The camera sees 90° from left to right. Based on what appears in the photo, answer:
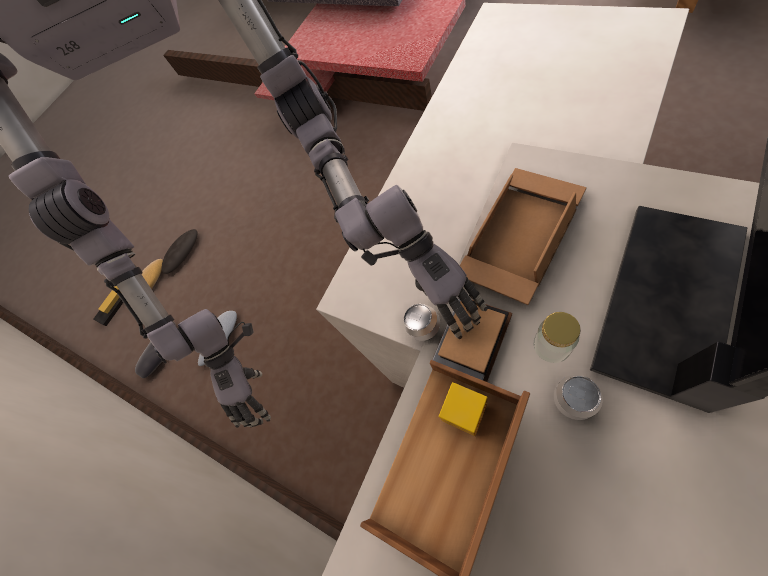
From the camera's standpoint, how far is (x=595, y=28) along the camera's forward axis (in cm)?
105.0

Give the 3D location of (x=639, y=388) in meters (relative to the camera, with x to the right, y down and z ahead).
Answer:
(0.435, 0.171, 0.658)

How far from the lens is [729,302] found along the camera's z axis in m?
0.668

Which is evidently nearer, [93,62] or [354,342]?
[93,62]

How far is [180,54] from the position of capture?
106.95 inches

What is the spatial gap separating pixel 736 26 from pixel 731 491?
2487 mm

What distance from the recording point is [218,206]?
228.5cm

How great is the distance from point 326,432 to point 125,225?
188.0 centimetres

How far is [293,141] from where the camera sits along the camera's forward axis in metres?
2.373

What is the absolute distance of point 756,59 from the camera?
185.1 centimetres

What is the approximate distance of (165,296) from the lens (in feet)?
6.848

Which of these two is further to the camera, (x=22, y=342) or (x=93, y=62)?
(x=22, y=342)

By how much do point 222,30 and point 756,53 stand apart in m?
3.492

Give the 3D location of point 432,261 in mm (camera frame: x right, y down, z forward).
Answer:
(84, -46, 670)

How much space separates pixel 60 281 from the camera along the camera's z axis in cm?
233.0

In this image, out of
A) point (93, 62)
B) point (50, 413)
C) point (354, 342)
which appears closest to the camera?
point (93, 62)

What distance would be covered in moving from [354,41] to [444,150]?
4.476 ft

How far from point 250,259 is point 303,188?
1.642ft

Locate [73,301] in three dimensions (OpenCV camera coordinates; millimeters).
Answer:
(-1793, 78, 2233)

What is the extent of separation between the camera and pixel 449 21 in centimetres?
185.9

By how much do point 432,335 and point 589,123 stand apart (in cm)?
64.8

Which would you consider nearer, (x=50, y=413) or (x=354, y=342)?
(x=354, y=342)

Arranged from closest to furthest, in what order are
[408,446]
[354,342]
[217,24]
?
[408,446]
[354,342]
[217,24]
